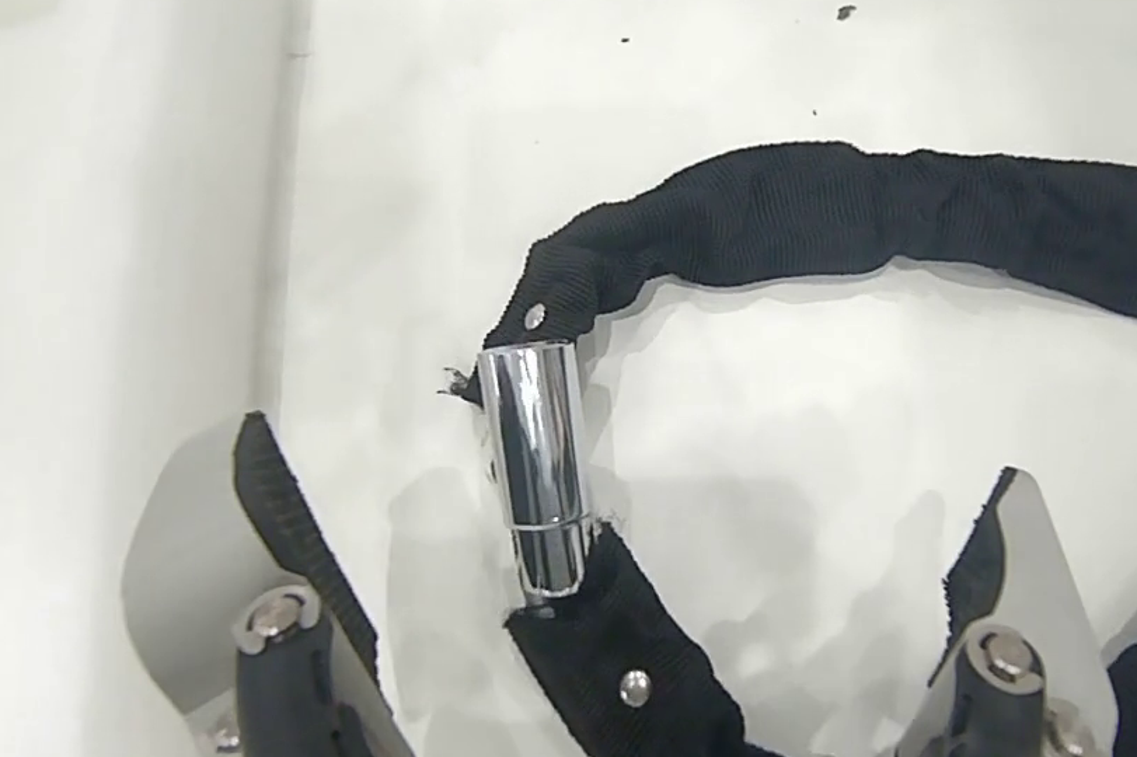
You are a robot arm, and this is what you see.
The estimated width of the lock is 1.8 centimetres.
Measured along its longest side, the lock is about 4.9 centimetres.
